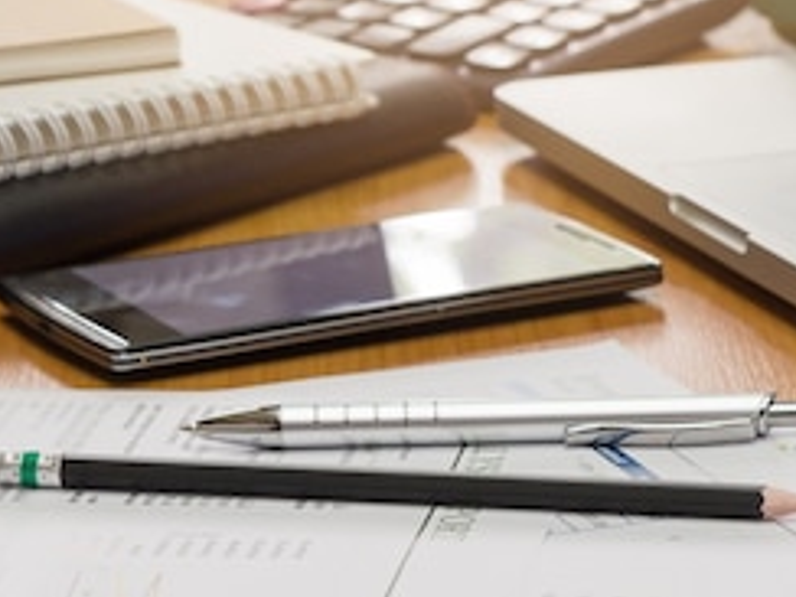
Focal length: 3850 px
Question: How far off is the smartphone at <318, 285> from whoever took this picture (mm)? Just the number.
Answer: 880

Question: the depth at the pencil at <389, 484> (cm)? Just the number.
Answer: 77.9

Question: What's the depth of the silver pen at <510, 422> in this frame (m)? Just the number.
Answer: 0.806

